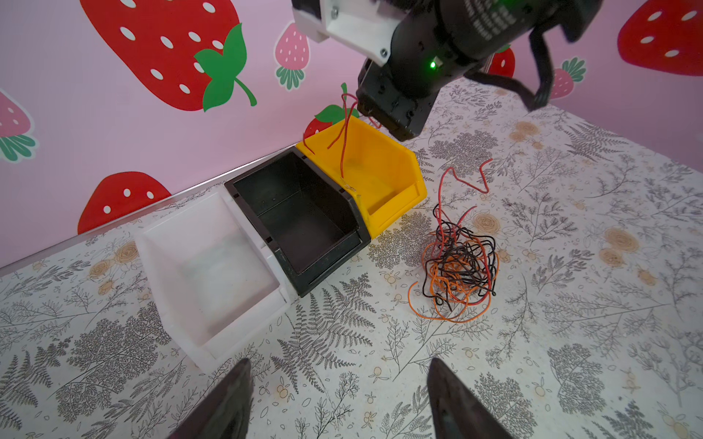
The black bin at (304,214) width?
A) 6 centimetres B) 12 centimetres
B)

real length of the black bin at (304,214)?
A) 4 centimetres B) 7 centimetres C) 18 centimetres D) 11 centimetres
C)

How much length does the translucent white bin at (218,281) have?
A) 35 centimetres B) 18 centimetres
B)

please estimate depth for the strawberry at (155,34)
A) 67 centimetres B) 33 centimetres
B)

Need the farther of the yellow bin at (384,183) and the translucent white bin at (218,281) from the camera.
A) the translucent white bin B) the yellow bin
B)

